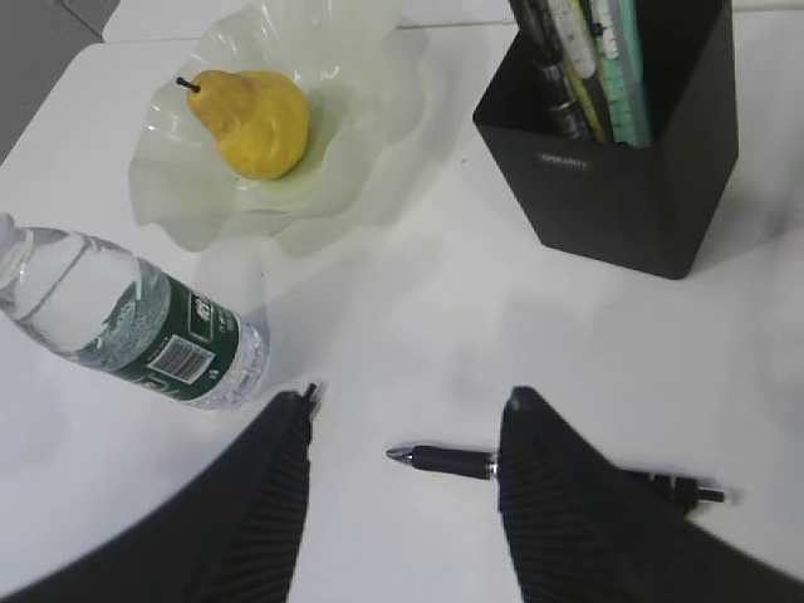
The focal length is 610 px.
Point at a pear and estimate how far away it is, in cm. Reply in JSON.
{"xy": [256, 121], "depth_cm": 40.5}
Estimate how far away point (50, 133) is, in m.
0.676
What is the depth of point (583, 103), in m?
0.269
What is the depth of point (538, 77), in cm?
26.0
